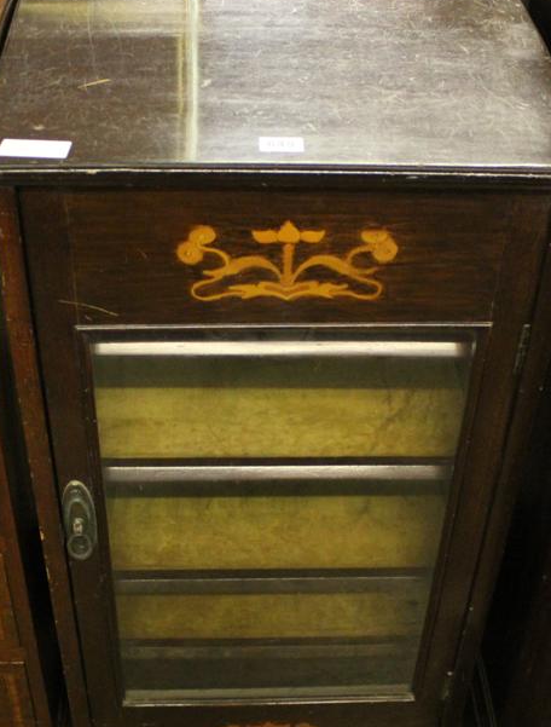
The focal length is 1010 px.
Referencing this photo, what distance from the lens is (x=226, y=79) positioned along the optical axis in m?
0.78

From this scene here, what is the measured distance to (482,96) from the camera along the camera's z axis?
774mm

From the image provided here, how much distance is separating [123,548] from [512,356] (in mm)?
429

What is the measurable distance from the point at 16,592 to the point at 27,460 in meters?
0.13

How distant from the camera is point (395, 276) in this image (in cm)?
76

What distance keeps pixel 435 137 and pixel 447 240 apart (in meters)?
0.08

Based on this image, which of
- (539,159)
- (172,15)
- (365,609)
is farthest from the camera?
(365,609)

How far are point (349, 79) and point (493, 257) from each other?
0.18 m

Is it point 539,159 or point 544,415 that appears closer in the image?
point 539,159

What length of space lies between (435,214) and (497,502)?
1.01 feet

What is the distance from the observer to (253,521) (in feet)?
3.27

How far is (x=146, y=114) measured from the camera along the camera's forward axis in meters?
0.74

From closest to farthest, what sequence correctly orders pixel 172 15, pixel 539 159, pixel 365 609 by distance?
pixel 539 159, pixel 172 15, pixel 365 609

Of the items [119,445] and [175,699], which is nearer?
[119,445]

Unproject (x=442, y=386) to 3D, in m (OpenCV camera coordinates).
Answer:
(0.15, 0.02, 0.88)

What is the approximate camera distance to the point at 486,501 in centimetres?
91

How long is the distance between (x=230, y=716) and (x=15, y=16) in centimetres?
75

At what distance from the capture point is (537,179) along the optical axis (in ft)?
2.30

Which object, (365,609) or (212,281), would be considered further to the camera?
(365,609)

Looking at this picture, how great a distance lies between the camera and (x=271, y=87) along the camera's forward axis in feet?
2.54

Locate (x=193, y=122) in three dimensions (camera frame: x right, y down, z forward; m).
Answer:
(-0.06, -0.17, 0.73)

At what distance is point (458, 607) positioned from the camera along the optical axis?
995 mm

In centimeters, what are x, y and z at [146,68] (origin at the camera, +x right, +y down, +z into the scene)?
(-10, -23, 80)
